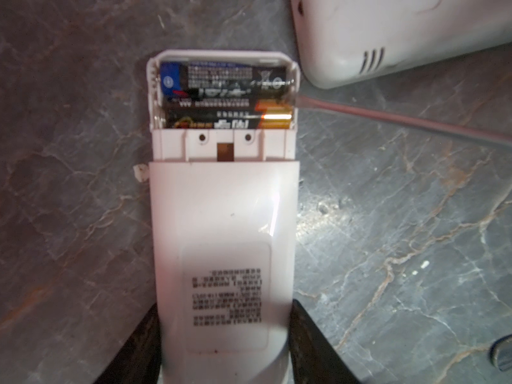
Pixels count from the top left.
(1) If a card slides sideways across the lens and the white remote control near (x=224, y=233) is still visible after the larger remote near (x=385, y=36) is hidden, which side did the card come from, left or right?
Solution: Right
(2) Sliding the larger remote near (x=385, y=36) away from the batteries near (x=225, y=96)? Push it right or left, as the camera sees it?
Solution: Right
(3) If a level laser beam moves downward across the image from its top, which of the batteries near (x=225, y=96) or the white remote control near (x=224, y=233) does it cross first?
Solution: The batteries
